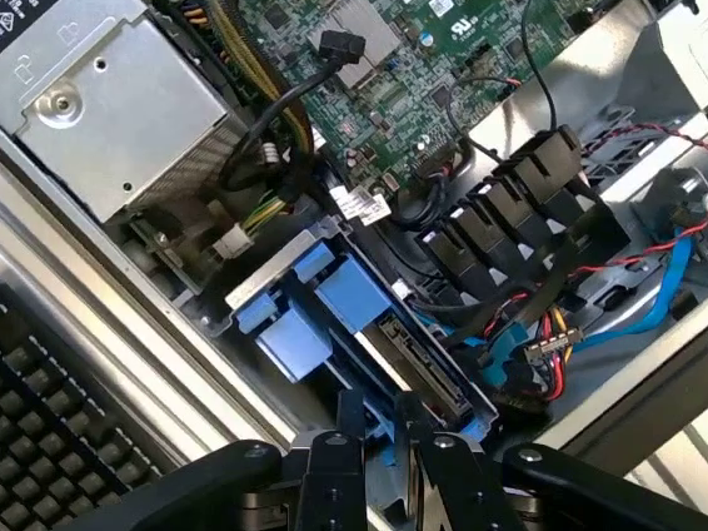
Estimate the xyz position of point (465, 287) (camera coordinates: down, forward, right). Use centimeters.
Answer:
(1.2, 27.3, 6.2)

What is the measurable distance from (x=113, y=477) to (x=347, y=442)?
0.990ft

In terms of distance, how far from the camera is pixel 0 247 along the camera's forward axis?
336mm

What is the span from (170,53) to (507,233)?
0.626 ft

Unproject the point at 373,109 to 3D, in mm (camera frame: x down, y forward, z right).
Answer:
(-104, 329, 13)

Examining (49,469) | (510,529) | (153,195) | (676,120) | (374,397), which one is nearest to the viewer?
(510,529)

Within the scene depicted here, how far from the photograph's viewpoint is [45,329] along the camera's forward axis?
1.115 feet

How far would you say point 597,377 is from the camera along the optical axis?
0.711ft

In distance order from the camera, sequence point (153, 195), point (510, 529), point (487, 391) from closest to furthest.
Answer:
1. point (510, 529)
2. point (153, 195)
3. point (487, 391)

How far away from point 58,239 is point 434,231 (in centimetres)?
26.0

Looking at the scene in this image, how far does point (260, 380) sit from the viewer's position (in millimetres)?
204

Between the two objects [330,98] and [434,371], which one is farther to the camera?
[330,98]

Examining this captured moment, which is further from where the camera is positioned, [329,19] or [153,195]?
[329,19]

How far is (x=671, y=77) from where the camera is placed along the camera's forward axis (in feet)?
0.883

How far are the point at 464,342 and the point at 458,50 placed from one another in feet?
0.668

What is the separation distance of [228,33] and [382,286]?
14.1cm

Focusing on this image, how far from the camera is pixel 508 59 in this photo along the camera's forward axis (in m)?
0.333

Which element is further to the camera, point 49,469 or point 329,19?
point 49,469

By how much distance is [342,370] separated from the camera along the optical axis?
0.241m

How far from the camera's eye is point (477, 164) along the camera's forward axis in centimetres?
34.6

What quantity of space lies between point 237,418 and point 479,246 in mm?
234

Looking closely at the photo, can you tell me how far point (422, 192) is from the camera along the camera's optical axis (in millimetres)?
341

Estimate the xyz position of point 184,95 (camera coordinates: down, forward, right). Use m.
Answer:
(-0.061, 0.176, -0.061)
